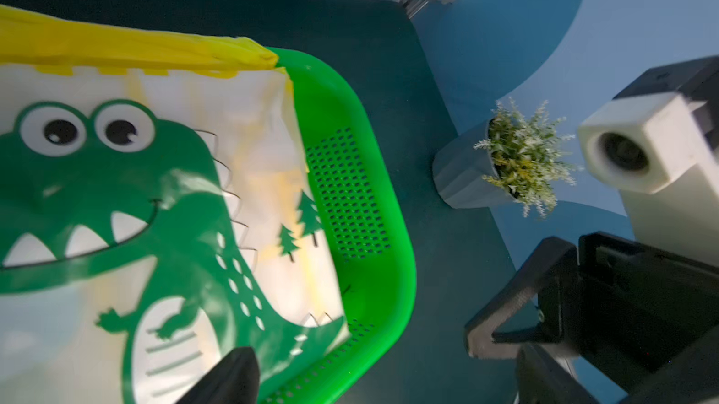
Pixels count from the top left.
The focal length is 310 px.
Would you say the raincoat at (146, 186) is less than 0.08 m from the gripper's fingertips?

No.

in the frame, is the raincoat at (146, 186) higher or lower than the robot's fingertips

Higher.

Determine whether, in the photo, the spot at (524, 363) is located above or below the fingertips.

Below.

